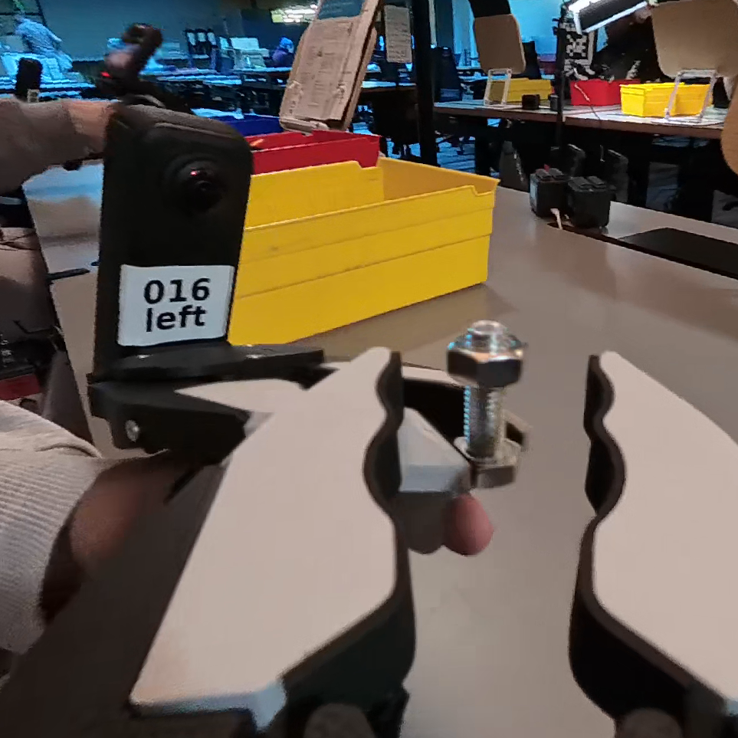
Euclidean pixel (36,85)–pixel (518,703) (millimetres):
2019
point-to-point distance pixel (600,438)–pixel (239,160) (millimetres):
184
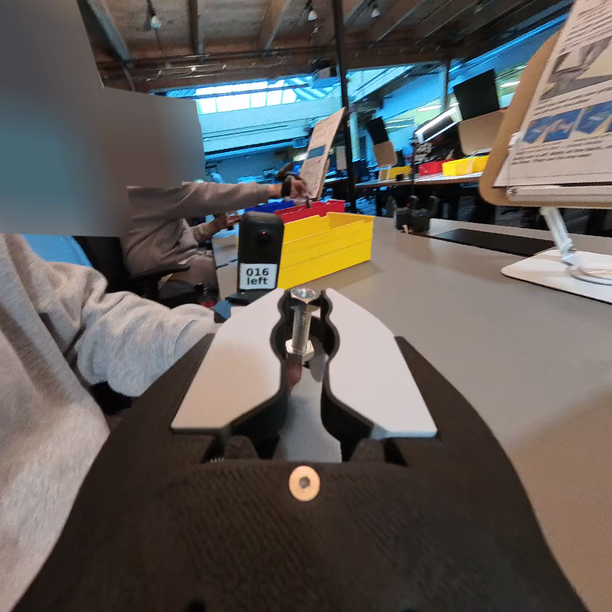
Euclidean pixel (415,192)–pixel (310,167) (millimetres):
1422
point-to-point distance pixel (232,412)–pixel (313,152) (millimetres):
1610
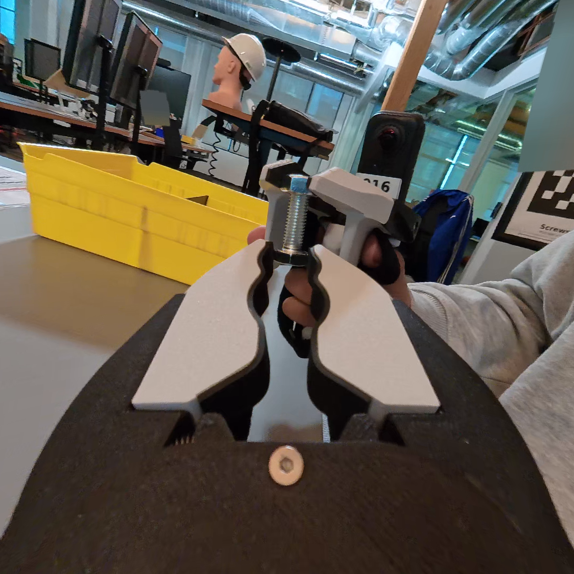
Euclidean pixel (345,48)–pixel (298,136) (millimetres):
3881
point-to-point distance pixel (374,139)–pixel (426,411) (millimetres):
230
